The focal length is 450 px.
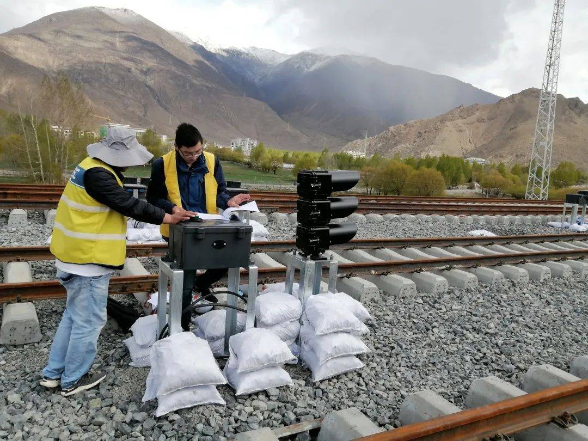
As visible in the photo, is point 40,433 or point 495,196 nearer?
point 40,433

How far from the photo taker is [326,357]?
4.03 metres

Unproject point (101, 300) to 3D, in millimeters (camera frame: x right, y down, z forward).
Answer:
(-1517, 633, 3555)

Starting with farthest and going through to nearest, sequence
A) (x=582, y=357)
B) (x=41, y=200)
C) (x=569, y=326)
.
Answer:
(x=41, y=200) → (x=569, y=326) → (x=582, y=357)

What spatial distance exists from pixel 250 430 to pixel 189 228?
154cm

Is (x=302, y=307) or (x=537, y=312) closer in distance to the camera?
(x=302, y=307)

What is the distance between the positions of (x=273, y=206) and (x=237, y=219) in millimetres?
7533

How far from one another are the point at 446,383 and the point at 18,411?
351 cm

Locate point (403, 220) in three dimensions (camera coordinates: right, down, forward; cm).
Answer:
(315, 1, 1300)

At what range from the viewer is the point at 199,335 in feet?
14.3

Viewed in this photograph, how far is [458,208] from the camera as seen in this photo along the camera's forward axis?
16.1 metres

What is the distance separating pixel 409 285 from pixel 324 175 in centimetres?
261

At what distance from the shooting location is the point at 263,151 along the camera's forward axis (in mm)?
62125

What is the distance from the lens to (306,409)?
3541mm

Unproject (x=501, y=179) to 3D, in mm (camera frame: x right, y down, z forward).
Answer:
(21814, -4328, 47500)

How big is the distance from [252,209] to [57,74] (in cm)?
2570

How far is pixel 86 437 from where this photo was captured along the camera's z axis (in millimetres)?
3018

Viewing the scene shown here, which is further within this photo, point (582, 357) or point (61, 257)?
point (582, 357)

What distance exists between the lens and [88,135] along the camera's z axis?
24328mm

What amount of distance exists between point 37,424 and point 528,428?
348cm

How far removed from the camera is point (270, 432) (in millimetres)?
2975

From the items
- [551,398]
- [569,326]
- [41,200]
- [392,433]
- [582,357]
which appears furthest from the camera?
[41,200]

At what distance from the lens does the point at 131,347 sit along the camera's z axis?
13.4ft
